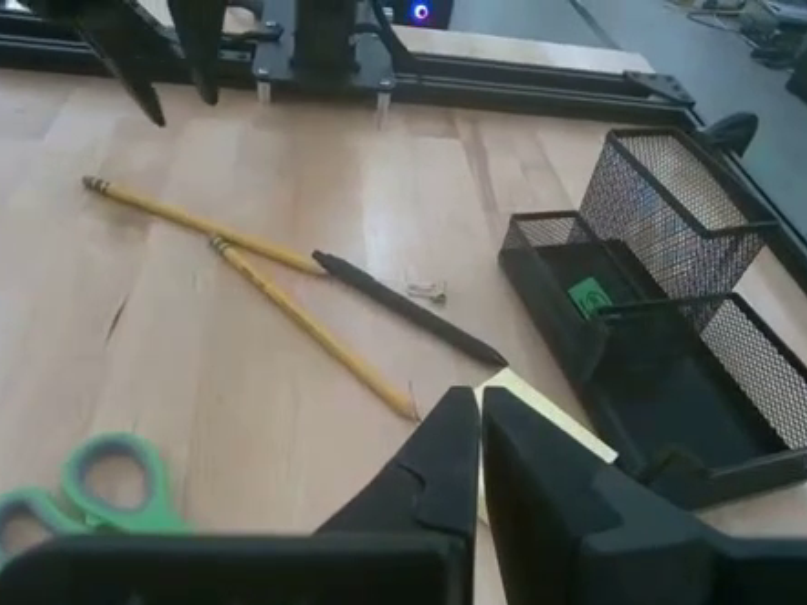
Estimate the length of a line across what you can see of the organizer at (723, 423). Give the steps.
Actual size ≈ 21.6 cm
Edge pixels: (595, 169), (778, 488)
Apparent size = √((778 − 595)² + (488 − 169)²) = 368 px
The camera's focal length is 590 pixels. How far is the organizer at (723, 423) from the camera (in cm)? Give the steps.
Depth = focal length × actual size ÷ apparent size = 590 × 21.6 ÷ 368 = 34.6 cm
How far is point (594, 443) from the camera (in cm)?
31.4
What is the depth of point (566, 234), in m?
0.419
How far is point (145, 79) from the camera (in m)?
0.297
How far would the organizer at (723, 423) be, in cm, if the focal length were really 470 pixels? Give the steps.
Depth = focal length × actual size ÷ apparent size = 470 × 21.6 ÷ 368 = 27.6 cm
